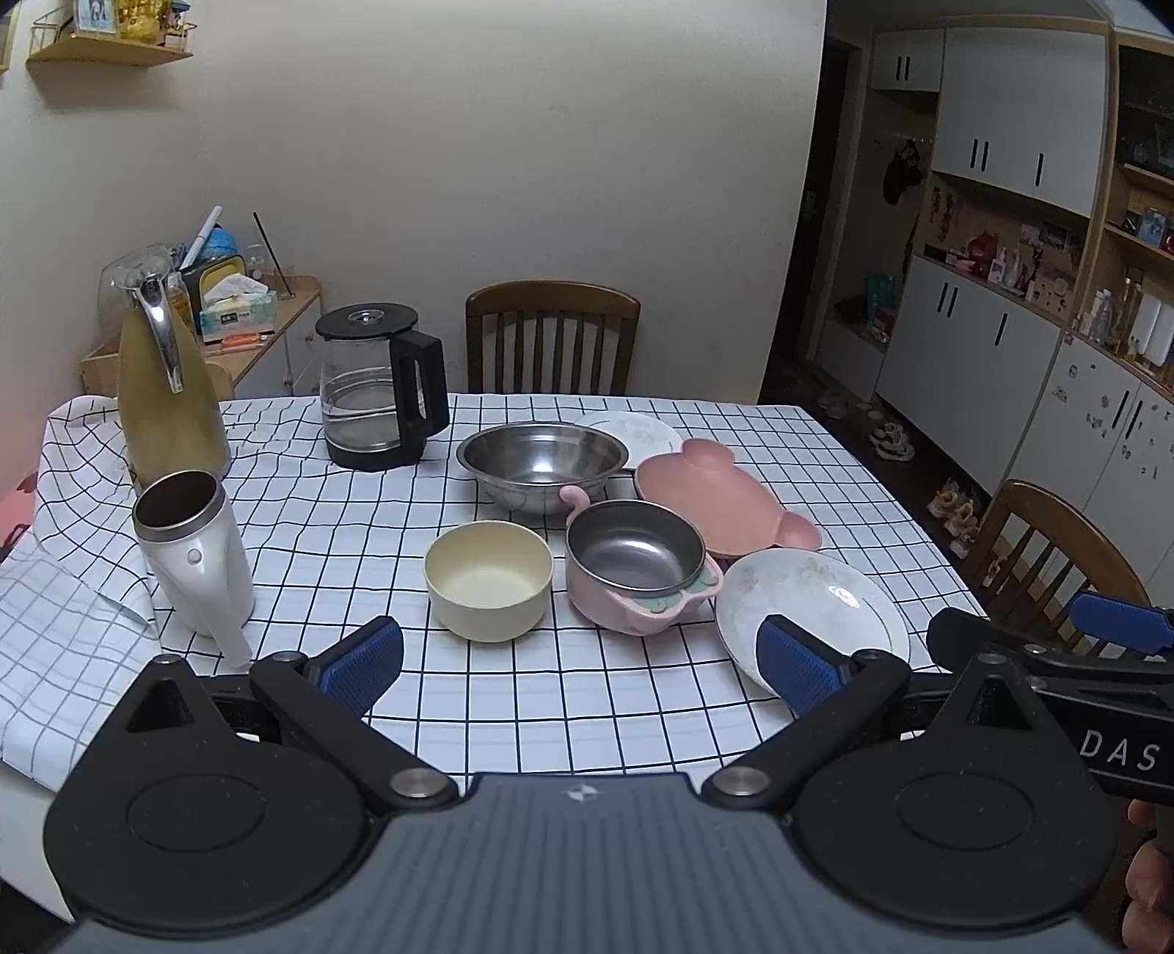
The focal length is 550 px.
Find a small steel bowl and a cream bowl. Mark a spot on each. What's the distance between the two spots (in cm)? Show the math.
Small steel bowl: at (637, 548), depth ≈ 51.7 cm
Cream bowl: at (486, 571), depth ≈ 49.8 cm
Difference across the image ≈ 14.2 cm
Depth difference = 51.7 − 49.8 = 1.9 cm
Straight-line distance = √(difference across the image² + depth difference²) = √(14.2² + 1.9²) = 14.3 cm
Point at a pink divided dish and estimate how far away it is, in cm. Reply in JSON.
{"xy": [739, 518], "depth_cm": 61.6}
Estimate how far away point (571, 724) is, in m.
0.390
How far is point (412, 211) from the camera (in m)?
1.155
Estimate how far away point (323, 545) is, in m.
0.517
